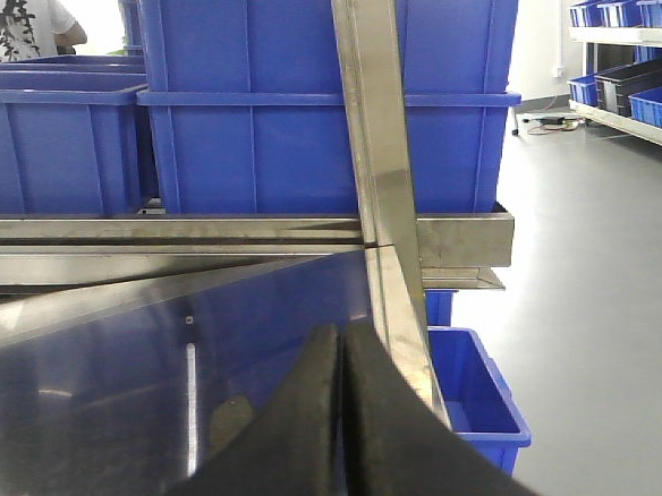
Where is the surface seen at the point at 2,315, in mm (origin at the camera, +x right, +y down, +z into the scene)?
(-349, 71, 612)

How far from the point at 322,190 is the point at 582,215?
2.204 metres

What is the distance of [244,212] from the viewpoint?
2.442ft

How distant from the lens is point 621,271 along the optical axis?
2083 mm

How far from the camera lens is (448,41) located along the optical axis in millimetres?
652

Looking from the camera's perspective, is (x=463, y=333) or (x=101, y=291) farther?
(x=463, y=333)

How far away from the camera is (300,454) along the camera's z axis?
0.073 metres

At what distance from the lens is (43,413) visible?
426 mm

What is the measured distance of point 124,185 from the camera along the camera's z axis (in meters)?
0.733

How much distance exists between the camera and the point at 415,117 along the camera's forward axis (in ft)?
2.253

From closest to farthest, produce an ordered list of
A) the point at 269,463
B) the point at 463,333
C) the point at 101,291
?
the point at 269,463 → the point at 101,291 → the point at 463,333

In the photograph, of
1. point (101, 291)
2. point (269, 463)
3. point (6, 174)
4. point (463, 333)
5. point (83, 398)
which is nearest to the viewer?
point (269, 463)

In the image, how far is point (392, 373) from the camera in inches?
3.87

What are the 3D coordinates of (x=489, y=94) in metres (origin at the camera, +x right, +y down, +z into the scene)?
(0.184, -0.179, 0.649)

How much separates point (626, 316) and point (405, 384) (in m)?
1.960

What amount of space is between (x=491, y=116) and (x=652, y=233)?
200.5 cm

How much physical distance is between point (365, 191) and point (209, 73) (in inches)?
9.54

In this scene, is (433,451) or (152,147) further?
(152,147)

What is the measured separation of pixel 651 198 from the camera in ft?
8.805

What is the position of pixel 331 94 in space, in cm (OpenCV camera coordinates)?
(0.0, -18.4, 66.8)

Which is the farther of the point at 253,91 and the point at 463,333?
the point at 463,333

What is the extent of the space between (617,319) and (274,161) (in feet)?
4.906

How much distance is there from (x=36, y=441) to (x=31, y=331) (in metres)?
0.203
